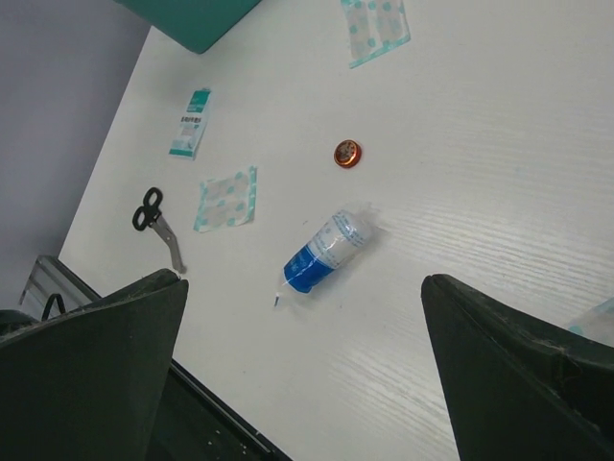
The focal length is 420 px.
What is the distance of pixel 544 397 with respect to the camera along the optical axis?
74 mm

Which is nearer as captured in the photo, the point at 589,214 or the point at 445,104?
the point at 589,214

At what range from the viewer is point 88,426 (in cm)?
8.6

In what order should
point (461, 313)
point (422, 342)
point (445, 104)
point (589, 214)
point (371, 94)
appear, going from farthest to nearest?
point (371, 94) → point (445, 104) → point (422, 342) → point (589, 214) → point (461, 313)

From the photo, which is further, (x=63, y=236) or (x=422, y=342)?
(x=63, y=236)

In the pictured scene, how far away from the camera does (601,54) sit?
0.938 feet

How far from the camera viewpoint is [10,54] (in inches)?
23.34

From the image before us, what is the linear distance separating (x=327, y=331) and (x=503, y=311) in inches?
10.57

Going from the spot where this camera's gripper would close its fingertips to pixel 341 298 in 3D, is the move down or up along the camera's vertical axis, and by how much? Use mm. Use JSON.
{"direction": "down", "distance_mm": 41}

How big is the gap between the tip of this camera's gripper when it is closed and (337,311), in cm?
21.8

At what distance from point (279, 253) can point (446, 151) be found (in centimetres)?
18.2

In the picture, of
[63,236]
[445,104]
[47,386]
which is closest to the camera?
[47,386]

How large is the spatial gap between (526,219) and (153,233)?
43.3 cm

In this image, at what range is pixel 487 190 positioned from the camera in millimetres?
309

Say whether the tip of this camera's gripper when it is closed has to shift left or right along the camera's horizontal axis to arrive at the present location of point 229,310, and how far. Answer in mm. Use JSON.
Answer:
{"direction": "left", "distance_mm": 79}

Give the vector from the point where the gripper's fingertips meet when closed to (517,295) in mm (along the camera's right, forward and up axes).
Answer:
(146, 132, -27)

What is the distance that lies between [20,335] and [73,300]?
0.61 metres

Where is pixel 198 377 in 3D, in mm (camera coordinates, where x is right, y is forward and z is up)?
(-115, 436, -155)

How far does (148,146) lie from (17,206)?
0.847ft

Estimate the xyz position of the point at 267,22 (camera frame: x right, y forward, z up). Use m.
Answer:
(-0.049, 0.506, 0.256)

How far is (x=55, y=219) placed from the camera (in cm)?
70.9

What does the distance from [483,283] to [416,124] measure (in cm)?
14.7

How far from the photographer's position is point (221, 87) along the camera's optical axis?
0.53 meters

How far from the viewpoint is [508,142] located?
30.8cm

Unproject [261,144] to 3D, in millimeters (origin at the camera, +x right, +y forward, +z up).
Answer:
(-51, 462, 96)

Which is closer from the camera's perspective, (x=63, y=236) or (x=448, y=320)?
(x=448, y=320)

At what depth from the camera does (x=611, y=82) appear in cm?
27.8
